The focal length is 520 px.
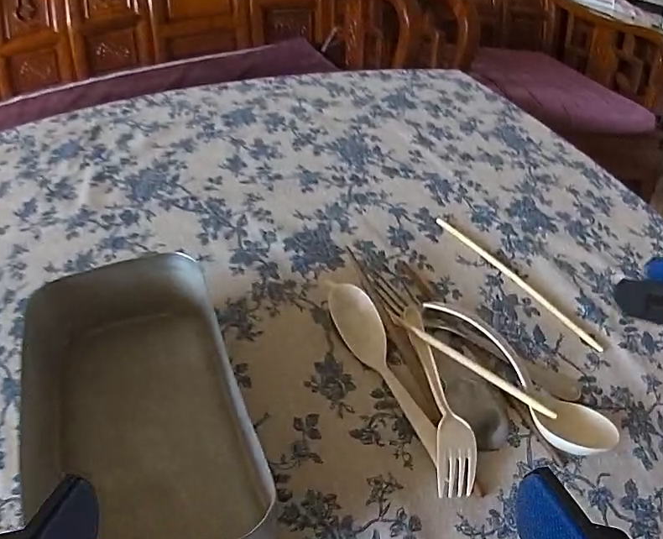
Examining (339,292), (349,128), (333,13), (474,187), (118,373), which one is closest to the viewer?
(118,373)

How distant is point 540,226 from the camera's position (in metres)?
0.489

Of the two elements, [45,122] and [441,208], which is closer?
[441,208]

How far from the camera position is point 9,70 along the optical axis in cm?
112.9

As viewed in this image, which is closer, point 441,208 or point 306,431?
point 306,431

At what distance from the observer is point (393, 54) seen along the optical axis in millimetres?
992

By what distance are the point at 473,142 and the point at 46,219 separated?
0.509 m

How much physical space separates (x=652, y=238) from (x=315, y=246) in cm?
37.5

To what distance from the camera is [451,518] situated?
10.04 inches

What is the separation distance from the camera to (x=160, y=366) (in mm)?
328

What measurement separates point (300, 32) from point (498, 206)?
1.070m

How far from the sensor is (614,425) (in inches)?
12.03

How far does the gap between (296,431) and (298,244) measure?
0.184 metres

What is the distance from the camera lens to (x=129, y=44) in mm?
1220

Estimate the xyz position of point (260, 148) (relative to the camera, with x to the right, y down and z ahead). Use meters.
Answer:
(-0.081, -0.142, 0.588)

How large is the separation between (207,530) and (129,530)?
4.4cm

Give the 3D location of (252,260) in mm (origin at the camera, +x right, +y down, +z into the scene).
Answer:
(-65, -8, 422)

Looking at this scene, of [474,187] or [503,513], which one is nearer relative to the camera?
[503,513]

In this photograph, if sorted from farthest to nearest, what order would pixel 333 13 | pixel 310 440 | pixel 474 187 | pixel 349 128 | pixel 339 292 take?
pixel 333 13, pixel 349 128, pixel 474 187, pixel 339 292, pixel 310 440

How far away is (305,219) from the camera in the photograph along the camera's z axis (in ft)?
1.550

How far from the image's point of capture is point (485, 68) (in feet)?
3.957

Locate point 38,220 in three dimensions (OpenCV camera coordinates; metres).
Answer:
(-0.299, -0.058, 0.469)

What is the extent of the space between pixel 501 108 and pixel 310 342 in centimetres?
56.9
